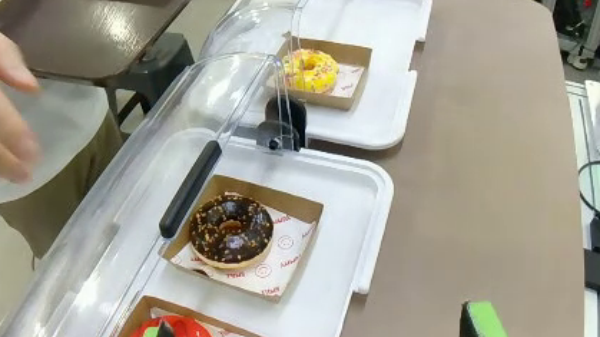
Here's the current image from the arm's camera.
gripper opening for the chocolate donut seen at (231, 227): 3.5 in
